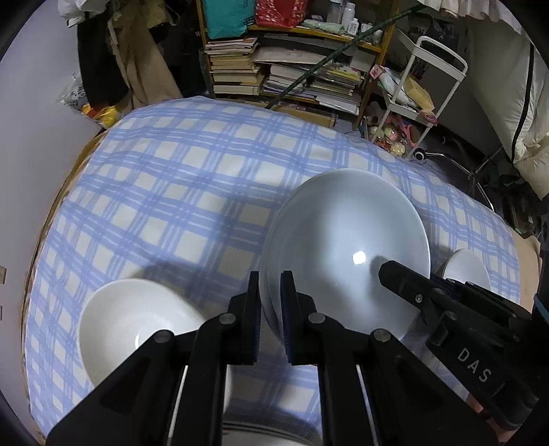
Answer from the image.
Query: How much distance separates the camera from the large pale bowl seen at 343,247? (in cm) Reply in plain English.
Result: The large pale bowl seen at 343,247 sits 15.0 cm from the camera.
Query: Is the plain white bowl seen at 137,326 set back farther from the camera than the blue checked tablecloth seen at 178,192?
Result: No
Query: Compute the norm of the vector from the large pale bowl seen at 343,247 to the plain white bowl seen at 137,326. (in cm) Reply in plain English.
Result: The large pale bowl seen at 343,247 and the plain white bowl seen at 137,326 sit about 18.4 cm from each other.
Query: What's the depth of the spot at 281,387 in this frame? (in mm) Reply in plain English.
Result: Seen from the camera, the spot at 281,387 lies at a depth of 151 mm.
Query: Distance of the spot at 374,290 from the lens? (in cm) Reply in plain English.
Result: From the viewpoint of this photo, the spot at 374,290 is 14.2 cm away.
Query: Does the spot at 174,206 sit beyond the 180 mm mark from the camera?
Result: Yes
